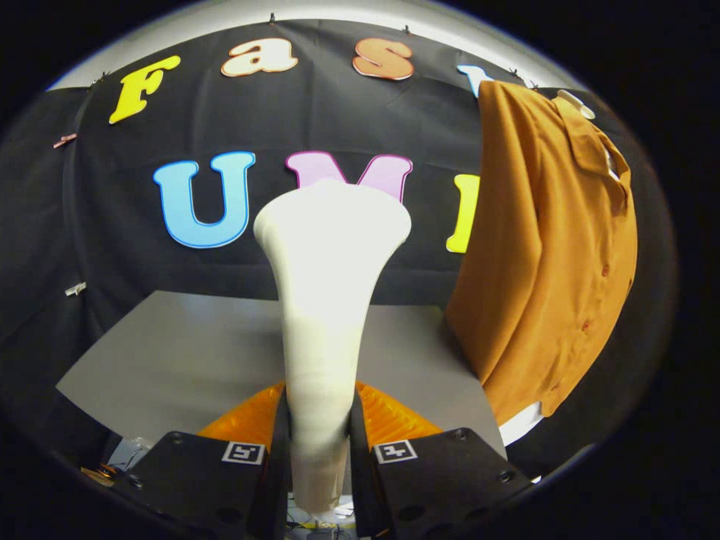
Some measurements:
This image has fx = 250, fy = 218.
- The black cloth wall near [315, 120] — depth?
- Looks like 22.3 inches.
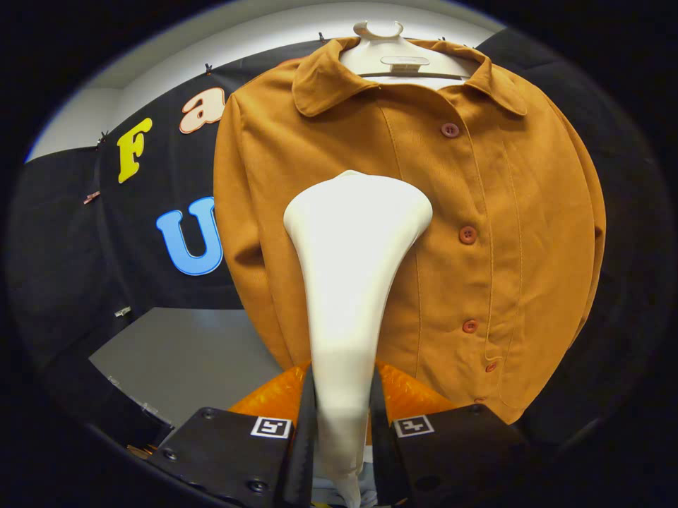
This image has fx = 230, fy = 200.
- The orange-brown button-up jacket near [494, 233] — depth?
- Looks like 6.6 inches.
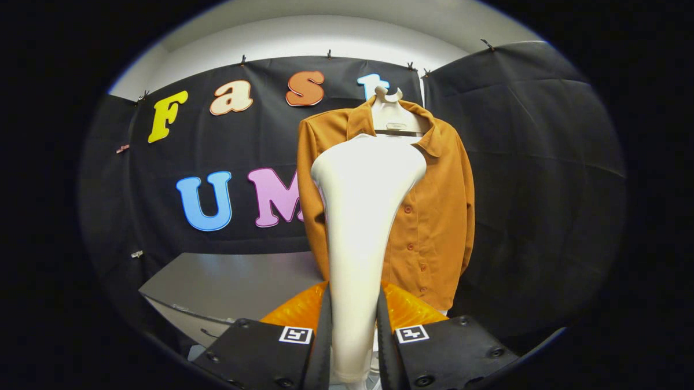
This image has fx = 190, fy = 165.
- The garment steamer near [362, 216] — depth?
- Looks like 4.7 inches.
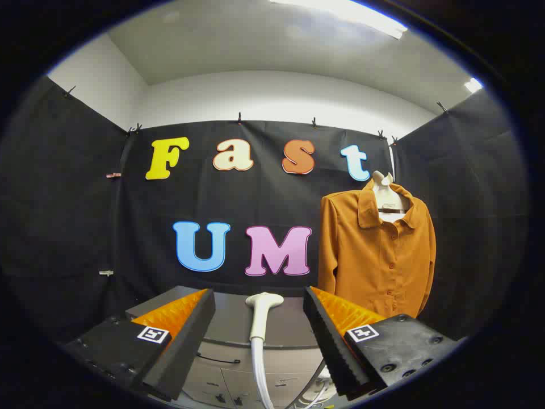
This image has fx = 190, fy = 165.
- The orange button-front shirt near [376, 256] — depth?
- Looks like 17.9 inches.
